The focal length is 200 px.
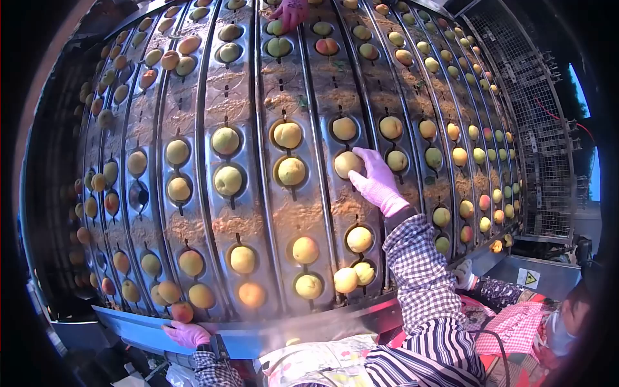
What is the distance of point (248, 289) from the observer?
0.404 meters

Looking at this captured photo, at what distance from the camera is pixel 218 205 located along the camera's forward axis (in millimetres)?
412

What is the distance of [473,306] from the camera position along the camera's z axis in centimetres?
38.0

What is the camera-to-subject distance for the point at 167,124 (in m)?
0.386

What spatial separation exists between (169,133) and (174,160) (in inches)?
3.18

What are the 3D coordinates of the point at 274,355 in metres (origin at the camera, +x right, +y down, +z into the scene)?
(-0.100, 0.420, 0.368)

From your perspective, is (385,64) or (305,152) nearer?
(305,152)

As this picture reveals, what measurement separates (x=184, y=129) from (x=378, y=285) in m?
0.644

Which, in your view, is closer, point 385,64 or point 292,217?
point 292,217

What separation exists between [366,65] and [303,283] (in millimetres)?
623

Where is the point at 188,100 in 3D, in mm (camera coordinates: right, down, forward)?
(-329, -237, 402)

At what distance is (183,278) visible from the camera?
1.265 ft

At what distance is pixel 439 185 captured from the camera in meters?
0.513

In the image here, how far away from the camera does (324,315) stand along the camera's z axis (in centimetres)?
48.3

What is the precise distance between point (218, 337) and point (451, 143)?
88.4 cm

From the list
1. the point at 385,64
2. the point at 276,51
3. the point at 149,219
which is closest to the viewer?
the point at 149,219

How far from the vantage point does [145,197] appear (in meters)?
0.396

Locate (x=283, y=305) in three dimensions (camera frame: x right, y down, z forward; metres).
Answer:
(-0.076, 0.286, 0.434)

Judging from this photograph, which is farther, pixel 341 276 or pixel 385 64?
pixel 385 64

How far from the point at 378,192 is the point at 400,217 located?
0.209 ft

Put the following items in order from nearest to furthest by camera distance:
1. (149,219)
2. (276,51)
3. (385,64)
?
1. (149,219)
2. (276,51)
3. (385,64)

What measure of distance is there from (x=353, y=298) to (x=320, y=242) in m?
0.182

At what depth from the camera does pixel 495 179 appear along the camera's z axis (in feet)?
1.930
